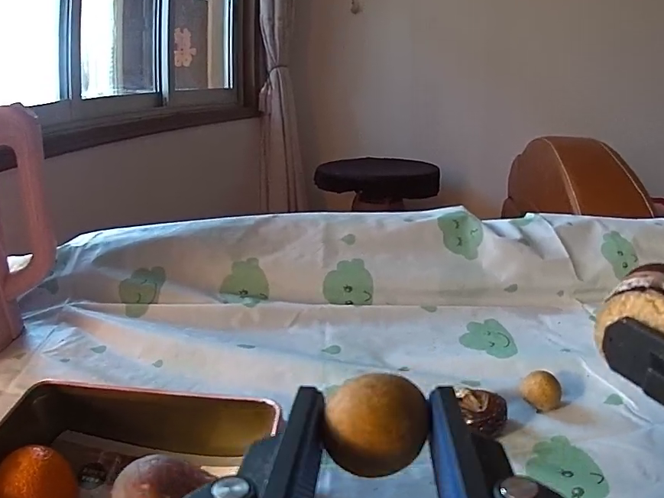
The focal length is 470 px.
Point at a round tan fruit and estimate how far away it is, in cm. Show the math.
Position in the image: (375, 423)
Opposite edges: (324, 425), (428, 425)
Apparent size = 428 - 324 = 104 px
True size: about 2.4 cm
Depth = focal length * true size / apparent size = 470 * 2.4 / 104 = 10.8 cm
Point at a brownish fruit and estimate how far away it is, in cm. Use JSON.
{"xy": [156, 486], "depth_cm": 15.8}
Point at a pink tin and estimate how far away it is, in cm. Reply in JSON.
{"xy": [144, 406], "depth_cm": 21.4}
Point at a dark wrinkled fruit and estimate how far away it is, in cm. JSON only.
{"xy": [480, 410], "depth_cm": 24.9}
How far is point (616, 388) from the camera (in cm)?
28.7
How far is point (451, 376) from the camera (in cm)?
30.9
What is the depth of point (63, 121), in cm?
113.2
